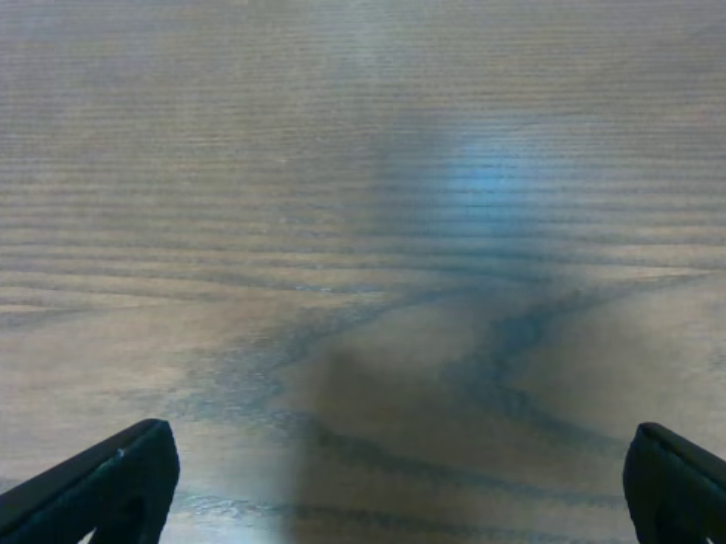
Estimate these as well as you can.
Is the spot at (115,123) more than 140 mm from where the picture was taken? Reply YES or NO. YES
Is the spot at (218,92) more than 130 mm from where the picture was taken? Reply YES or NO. YES
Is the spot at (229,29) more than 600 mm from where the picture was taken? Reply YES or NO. NO
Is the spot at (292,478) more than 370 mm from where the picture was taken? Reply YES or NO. NO
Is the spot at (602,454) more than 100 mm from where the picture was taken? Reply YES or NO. YES
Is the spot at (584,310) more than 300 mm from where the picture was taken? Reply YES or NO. NO
